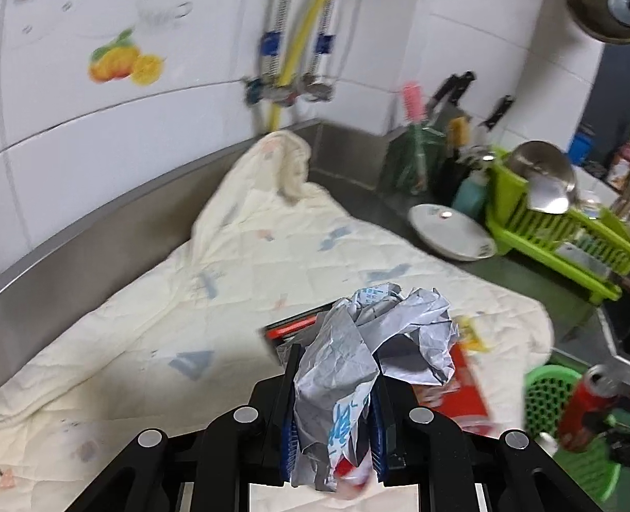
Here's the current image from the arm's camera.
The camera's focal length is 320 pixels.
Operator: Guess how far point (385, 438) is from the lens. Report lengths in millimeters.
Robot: ~72 mm
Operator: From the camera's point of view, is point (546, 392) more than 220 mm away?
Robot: Yes
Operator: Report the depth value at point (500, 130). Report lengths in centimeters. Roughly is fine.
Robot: ~72 cm
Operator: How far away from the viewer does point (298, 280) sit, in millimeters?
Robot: ~420 mm
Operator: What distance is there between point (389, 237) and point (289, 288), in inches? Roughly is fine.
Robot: ~9 in
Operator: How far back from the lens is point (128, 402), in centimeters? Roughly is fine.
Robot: ~24 cm
